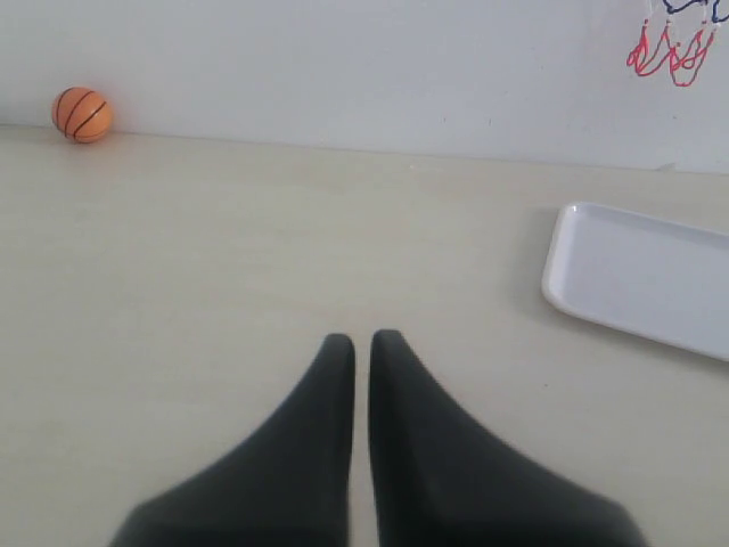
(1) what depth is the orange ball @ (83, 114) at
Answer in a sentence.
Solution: The range from the camera to the orange ball @ (83, 114) is 637 mm.
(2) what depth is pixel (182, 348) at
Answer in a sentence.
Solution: The range from the camera to pixel (182, 348) is 393 mm.
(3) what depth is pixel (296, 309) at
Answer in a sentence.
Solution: The range from the camera to pixel (296, 309) is 434 mm.
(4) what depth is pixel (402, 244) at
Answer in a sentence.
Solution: The range from the camera to pixel (402, 244) is 518 mm.
